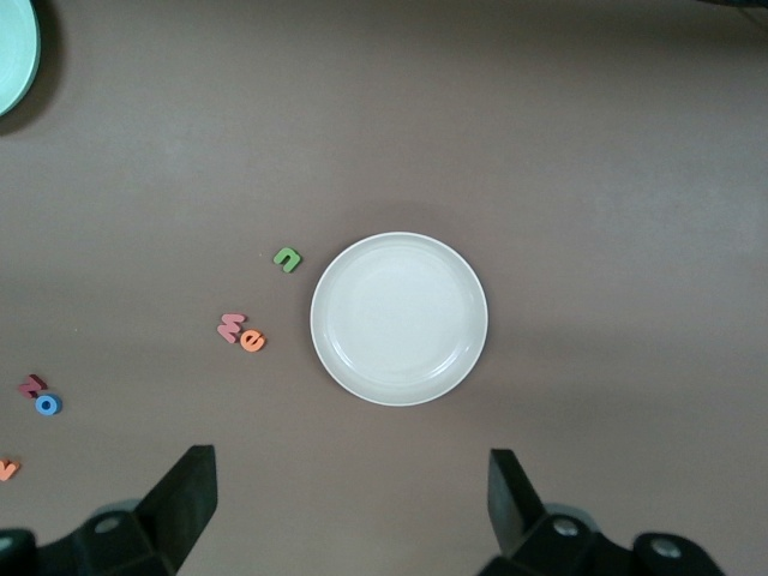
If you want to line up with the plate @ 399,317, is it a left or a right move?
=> Right.
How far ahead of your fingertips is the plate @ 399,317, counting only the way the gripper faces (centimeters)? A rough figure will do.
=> About 37 centimeters.
